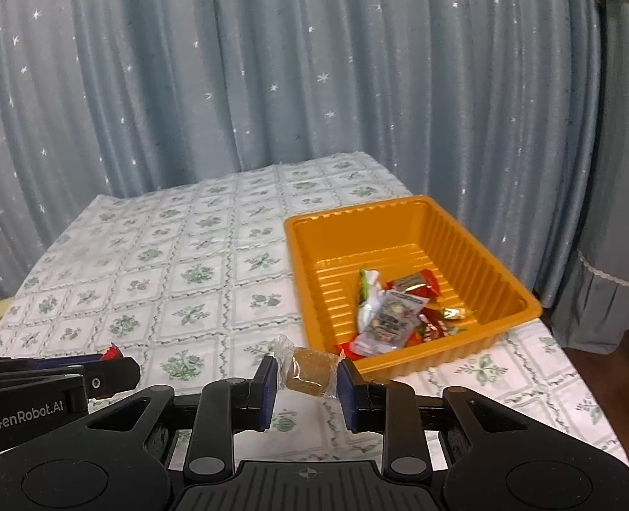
**Question:** Depth reading at the spot at pixel (573,349)? Answer in a sentence.
**Answer:** The distance between the lens and the spot at pixel (573,349) is 1.106 meters.

**Question:** Could you tell me how far apart the orange tray @ (483,260) and the brown sweet @ (311,369) really are? Answer in a sentence.
**Answer:** Going straight from the orange tray @ (483,260) to the brown sweet @ (311,369) covers 0.283 meters.

**Question:** Is the blue curtain @ (262,81) nearer to the point the photo was taken from than the brown sweet @ (311,369)? (Y/N)
**Answer:** N

**Question:** With the spot at pixel (256,239) as zero, what's the depth of the spot at pixel (305,10)? Answer in a sentence.
**Answer:** The depth of the spot at pixel (305,10) exceeds that of the spot at pixel (256,239) by 0.150 meters.

**Question:** Camera-to-orange tray @ (483,260) range? Answer in a sentence.
**Answer:** The camera is separated from the orange tray @ (483,260) by 0.346 meters.

**Question:** Compared with the spot at pixel (224,119), is the spot at pixel (230,207) closer to the camera? (Y/N)
**Answer:** Y

**Question:** Give me the depth of the spot at pixel (241,176). Answer in a sentence.
**Answer:** In this image, the depth of the spot at pixel (241,176) is roughly 0.841 meters.

